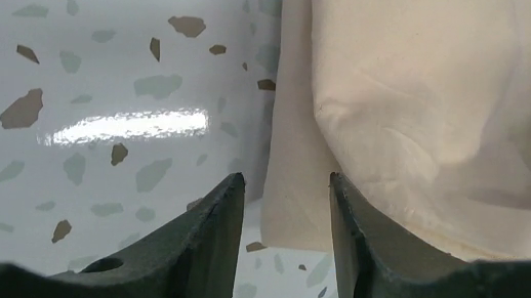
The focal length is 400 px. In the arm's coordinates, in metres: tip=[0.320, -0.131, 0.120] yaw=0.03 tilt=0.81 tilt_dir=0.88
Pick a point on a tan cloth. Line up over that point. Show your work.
Tan cloth: at (439, 16)
Going straight down, the gripper lands at: (187, 112)
Error right in the picture ~ 0.150 m
Error up in the picture ~ 0.055 m
Picture right, in the arm's axes = (cos(yaw), sin(yaw)) = (cos(0.03), sin(0.03)) = (1.000, 0.030)
Picture up, in the arm's axes = (-sin(yaw), cos(yaw)) = (-0.030, 1.000)
Move = error right * picture right + error up * picture up = 0.150 * (1.000, 0.030) + 0.055 * (-0.030, 1.000) = (0.148, 0.059) m
Goal = tip + move = (0.320, -0.131) + (0.148, 0.059) = (0.468, -0.072) m
Distance to move = sqrt(0.148**2 + 0.059**2) = 0.159 m
Lined up to begin with (within 0.02 m)? 0.159 >= 0.02, so no
